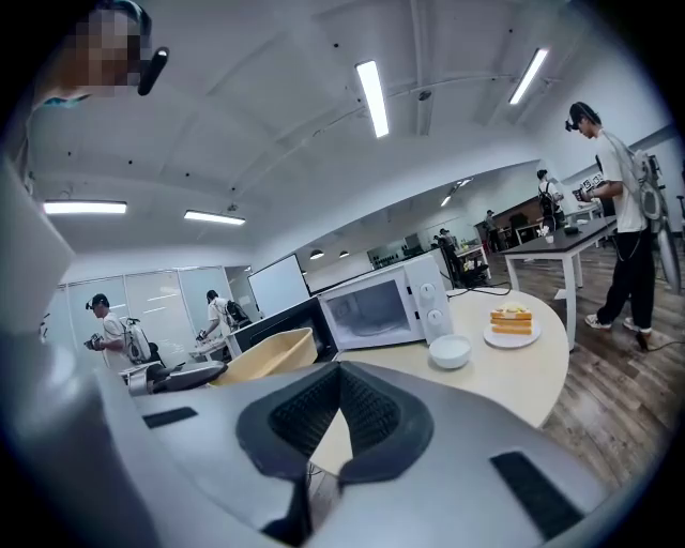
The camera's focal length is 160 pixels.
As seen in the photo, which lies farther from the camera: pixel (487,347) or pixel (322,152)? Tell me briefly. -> Of pixel (487,347) and pixel (322,152), the camera is farther from pixel (322,152).
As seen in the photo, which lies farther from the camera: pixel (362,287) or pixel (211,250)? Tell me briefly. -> Of pixel (362,287) and pixel (211,250), the camera is farther from pixel (211,250).
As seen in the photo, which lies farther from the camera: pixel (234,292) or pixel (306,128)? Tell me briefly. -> Of pixel (234,292) and pixel (306,128), the camera is farther from pixel (234,292).
